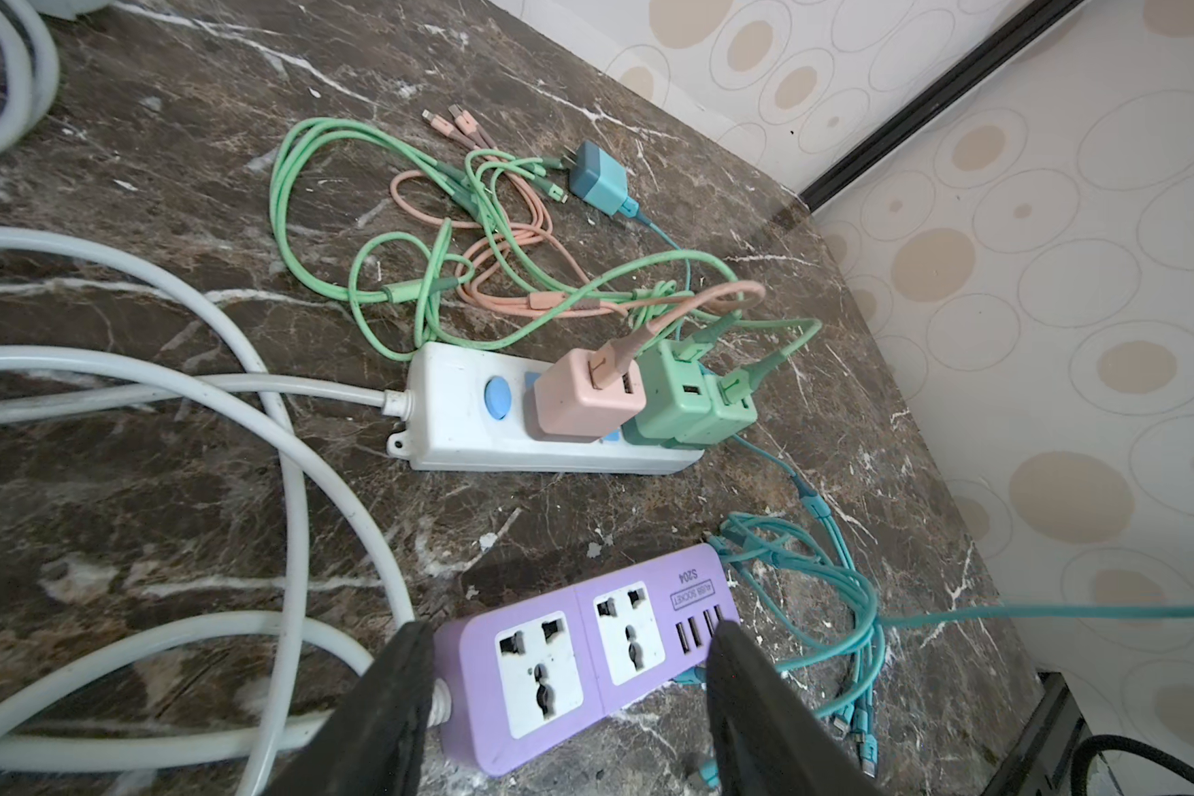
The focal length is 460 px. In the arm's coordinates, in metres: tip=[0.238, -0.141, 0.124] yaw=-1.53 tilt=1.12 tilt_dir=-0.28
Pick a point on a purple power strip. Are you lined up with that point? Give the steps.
Purple power strip: at (543, 662)
Going straight down, the gripper lands at: (393, 675)
Error right in the picture ≈ 0.049 m
Error up in the picture ≈ 0.004 m
Picture right, in the arm's axes = (cos(yaw), sin(yaw)) = (cos(-1.53), sin(-1.53)) = (0.041, -0.999)
Picture up, in the arm's axes = (-sin(yaw), cos(yaw)) = (0.999, 0.041)
Move = error right × picture right + error up × picture up = 0.049 × (0.041, -0.999) + 0.004 × (0.999, 0.041) = (0.006, -0.049) m
Target = tip + move = (0.238, -0.141) + (0.006, -0.049) = (0.244, -0.190) m
Distance to move = √(0.006² + (-0.049)²) = 0.049 m
Lined up (within 0.02 m)? 0.049 ≥ 0.02, so no
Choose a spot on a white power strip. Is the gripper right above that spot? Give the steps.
White power strip: at (471, 427)
Going straight down, the gripper lands at: (393, 675)
Error right in the picture ≈ 0.008 m
Error up in the picture ≈ 0.090 m
Picture right, in the arm's axes = (cos(yaw), sin(yaw)) = (cos(-1.53), sin(-1.53)) = (0.041, -0.999)
Picture up, in the arm's axes = (-sin(yaw), cos(yaw)) = (0.999, 0.041)
Move = error right × picture right + error up × picture up = 0.008 × (0.041, -0.999) + 0.090 × (0.999, 0.041) = (0.090, -0.004) m
Target = tip + move = (0.238, -0.141) + (0.090, -0.004) = (0.328, -0.145) m
Distance to move = √(0.090² + (-0.004)²) = 0.090 m
Lined up (within 0.02 m)? 0.090 ≥ 0.02, so no
